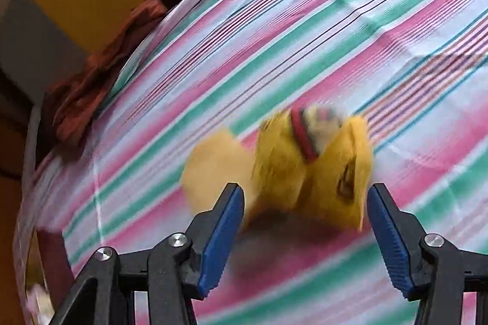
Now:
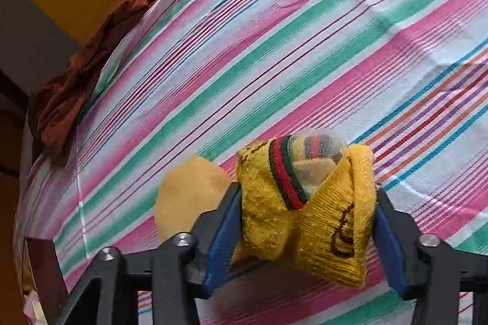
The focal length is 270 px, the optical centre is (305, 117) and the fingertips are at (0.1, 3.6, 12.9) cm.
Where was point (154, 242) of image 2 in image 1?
[174, 216]
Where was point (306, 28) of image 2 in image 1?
[310, 32]
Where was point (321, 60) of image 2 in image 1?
[322, 56]
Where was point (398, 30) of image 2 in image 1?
[383, 32]
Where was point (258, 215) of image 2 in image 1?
[280, 167]
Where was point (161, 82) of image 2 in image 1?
[181, 78]
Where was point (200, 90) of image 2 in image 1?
[220, 83]
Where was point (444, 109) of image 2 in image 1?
[420, 89]
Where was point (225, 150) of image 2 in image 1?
[246, 129]
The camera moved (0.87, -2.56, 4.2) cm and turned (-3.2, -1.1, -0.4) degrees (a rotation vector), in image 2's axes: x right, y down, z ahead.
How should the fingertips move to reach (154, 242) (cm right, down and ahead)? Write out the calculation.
Same point in image 1: (174, 216)
Lens distortion: too large to triangulate
Depth by eye: about 18.0 cm
Right of the camera: about -12.4 cm
Down from the camera: about 10.4 cm
From the fingertips = (right, down, depth) - fingertips = (-12.4, 10.4, 18.0) - (0.1, 3.6, 12.9) = (-12.5, 6.8, 5.1) cm
Between the fingers? no
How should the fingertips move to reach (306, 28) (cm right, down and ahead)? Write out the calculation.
Same point in image 1: (310, 32)
Lens distortion: small
Corrected for the turn = (310, 32) rotated by (3.2, 1.1, 0.4) degrees = (316, 15)
Disparity in y = 15 - 28 = -13 px
Pixels from centre = 15 - 117 = -102 px
Depth = (focal length * move down - pixels from centre * move ahead) / disparity = (270 * (-2.56) - (-102) * 4.2) / (-13) = (-691.2 - (-428.4)) / (-13) = -262.8 / (-13) = 20.2 cm
Right of the camera: about 0.1 cm
Down from the camera: about -6.9 cm
From the fingertips = (right, down, depth) - fingertips = (0.1, -6.9, 20.2) - (0.1, 3.6, 12.9) = (0.0, -10.5, 7.3) cm
Between the fingers? no
